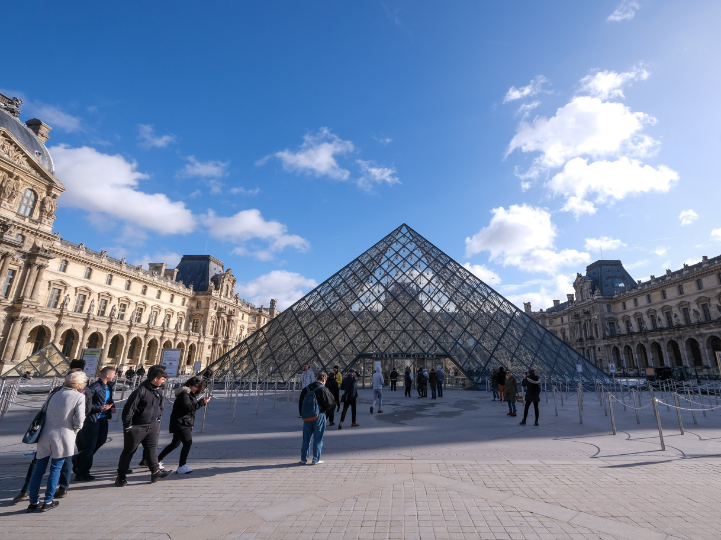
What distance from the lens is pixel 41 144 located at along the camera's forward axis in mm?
35250

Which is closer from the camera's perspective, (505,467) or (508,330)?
(505,467)

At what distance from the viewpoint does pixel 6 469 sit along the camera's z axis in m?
4.73

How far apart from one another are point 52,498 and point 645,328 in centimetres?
6072

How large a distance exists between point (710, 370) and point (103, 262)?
68.0m

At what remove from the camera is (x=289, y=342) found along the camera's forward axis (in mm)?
18531

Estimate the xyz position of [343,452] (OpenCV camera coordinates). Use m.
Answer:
(-0.28, 3.08, 5.79)

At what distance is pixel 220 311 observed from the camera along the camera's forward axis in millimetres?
55281

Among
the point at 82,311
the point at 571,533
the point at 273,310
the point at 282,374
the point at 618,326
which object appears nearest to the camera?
the point at 571,533

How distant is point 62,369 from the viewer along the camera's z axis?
14.4m

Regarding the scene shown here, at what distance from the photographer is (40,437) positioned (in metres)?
3.61

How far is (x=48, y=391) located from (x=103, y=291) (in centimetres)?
3133

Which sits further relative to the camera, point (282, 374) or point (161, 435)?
point (282, 374)

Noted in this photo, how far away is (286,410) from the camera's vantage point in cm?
1117

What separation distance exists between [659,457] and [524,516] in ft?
13.2

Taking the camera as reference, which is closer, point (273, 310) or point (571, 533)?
point (571, 533)

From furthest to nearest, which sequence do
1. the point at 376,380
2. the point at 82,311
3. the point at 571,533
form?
the point at 82,311
the point at 376,380
the point at 571,533

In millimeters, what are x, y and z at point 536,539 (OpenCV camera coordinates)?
(1456, 2234, 2855)

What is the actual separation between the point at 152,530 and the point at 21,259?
39346 mm

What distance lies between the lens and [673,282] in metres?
43.1

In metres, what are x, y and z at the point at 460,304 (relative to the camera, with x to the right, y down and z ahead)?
(5.82, 2.03, 19.97)

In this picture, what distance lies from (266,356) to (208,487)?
47.8 ft

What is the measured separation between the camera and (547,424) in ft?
28.0
